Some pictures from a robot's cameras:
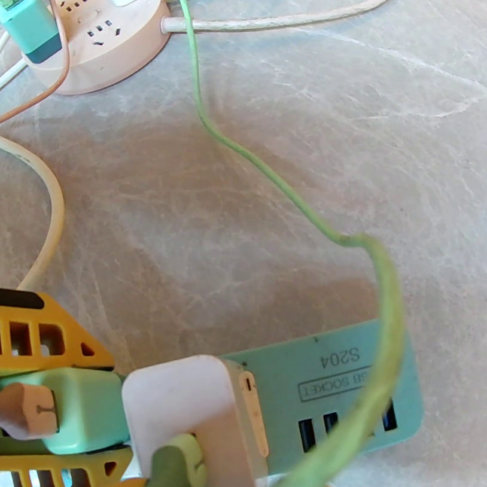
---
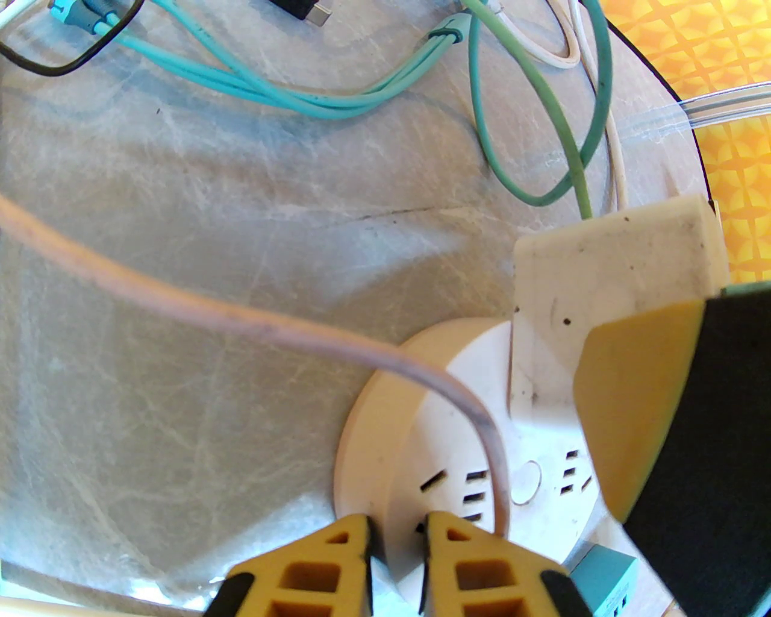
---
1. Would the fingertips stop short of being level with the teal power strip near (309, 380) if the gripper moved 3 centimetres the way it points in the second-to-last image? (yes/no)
yes
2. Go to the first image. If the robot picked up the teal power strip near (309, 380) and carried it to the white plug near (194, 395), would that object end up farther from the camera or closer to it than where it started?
closer
